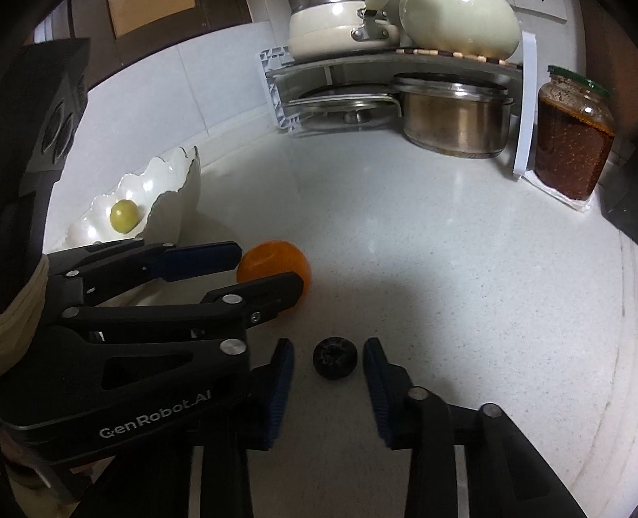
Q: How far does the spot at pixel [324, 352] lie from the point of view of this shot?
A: 0.118 m
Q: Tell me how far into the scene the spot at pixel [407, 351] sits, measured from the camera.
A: 0.121 m
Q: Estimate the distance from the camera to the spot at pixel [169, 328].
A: 0.067 m
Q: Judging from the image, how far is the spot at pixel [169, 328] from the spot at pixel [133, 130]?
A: 0.423 m
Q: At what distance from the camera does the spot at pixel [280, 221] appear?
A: 0.227 m
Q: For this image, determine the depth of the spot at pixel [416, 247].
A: 0.172 m
